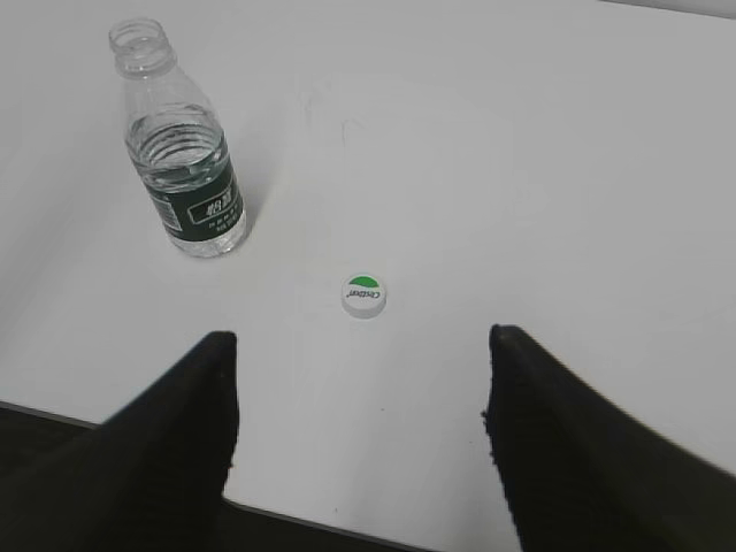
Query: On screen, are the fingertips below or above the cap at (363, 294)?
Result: below
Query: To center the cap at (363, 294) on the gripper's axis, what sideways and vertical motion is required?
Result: right 0.3 centimeters and down 11.6 centimeters
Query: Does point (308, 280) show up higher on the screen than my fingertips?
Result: yes
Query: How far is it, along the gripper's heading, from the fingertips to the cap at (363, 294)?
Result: 24.7 centimeters
